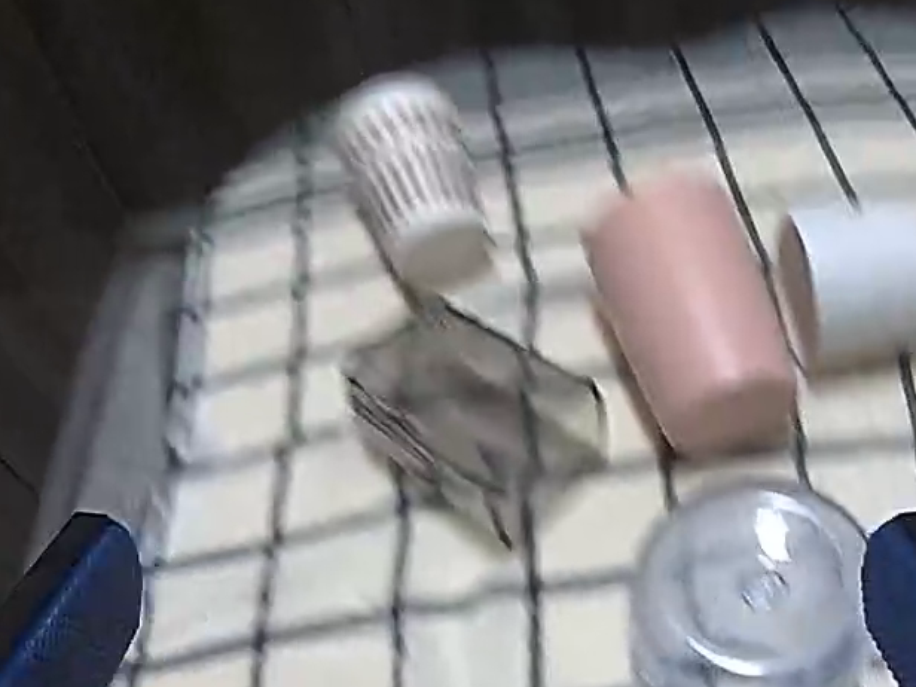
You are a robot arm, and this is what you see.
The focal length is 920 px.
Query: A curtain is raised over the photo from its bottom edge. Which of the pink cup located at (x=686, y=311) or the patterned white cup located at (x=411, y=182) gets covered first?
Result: the pink cup
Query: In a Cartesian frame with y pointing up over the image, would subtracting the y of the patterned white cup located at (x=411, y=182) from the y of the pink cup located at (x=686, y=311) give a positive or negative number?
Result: negative
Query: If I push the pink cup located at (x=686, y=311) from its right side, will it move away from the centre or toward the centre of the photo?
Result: toward the centre
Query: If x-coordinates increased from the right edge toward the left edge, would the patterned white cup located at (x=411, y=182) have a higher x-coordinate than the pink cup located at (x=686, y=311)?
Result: yes
